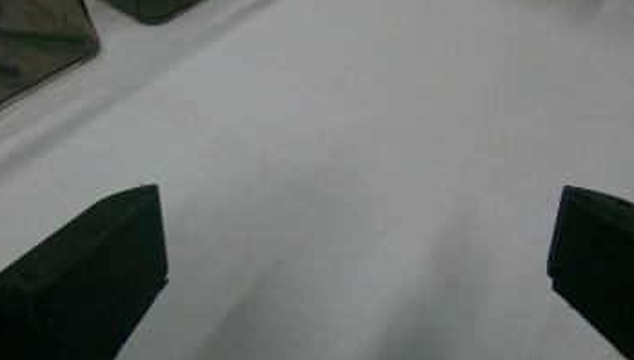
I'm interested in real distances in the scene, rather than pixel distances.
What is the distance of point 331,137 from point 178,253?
76 millimetres

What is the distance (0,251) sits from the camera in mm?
127

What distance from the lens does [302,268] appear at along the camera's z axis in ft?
0.431

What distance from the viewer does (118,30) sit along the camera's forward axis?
0.199m

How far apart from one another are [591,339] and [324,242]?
0.297 feet

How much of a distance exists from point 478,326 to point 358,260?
0.043 meters

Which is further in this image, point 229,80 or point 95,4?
point 95,4

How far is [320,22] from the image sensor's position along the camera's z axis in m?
0.216

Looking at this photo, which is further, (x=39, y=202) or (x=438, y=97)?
(x=438, y=97)

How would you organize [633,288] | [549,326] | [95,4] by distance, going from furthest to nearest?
[95,4], [549,326], [633,288]

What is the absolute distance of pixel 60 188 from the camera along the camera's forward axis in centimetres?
14.2

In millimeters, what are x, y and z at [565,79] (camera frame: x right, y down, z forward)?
(132, -53, 205)

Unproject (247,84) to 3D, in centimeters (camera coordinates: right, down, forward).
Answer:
(-3.2, -4.4, 18.2)

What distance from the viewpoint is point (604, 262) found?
0.073 meters

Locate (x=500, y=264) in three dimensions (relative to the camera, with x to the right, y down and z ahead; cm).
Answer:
(6.4, 3.0, 13.8)

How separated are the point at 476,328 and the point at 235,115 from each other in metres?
0.122

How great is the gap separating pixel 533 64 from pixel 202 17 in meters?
0.180

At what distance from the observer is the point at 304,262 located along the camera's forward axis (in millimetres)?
133

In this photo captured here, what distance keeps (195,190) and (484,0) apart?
217 millimetres

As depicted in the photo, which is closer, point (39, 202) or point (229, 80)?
point (39, 202)

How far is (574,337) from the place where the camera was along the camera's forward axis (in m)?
0.124

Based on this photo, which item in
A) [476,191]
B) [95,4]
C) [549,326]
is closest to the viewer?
[549,326]

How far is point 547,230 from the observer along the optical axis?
0.485ft
